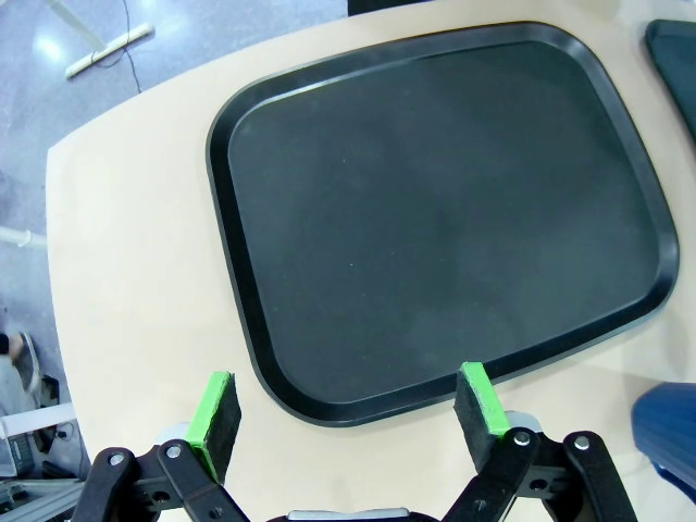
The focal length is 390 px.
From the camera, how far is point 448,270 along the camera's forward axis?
26.6 cm

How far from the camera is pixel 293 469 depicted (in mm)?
262

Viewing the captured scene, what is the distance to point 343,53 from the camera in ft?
0.929

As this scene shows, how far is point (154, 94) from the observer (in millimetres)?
312

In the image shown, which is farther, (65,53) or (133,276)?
(65,53)

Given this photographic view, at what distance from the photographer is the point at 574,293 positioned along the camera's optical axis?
0.255m

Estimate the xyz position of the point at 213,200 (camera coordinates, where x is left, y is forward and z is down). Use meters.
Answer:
(0.098, 0.274, -0.049)

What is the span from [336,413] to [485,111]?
25.0 cm

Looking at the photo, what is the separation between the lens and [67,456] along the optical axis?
1.201m

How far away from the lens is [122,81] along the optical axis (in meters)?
1.359

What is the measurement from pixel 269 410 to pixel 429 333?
127 mm

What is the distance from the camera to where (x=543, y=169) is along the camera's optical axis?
268mm

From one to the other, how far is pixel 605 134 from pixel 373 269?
22.7 centimetres

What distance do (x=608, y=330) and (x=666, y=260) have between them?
87mm

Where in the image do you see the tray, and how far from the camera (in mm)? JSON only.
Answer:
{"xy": [435, 208], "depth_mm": 272}

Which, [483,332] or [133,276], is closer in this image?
[483,332]

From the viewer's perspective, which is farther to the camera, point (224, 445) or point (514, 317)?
point (514, 317)

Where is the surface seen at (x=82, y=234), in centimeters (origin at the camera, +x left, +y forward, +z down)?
(24.2, 30.2, -3.1)

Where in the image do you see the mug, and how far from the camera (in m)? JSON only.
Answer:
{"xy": [669, 430], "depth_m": 0.186}
